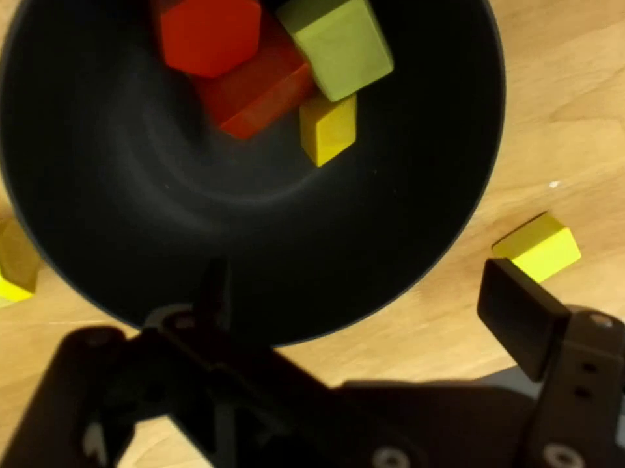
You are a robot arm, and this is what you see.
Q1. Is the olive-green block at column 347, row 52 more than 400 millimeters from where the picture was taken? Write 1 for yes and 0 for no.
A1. 0

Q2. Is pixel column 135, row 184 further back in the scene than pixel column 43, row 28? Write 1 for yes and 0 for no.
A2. 1

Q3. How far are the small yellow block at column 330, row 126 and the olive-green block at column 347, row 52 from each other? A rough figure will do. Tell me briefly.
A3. The distance is about 33 millimeters.

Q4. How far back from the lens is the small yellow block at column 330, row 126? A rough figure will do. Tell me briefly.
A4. Maybe 197 millimeters.

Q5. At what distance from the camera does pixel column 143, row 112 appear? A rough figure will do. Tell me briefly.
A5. Around 203 millimeters.

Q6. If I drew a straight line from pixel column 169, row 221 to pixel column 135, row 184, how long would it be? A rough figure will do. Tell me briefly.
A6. Somewhere around 23 millimeters.

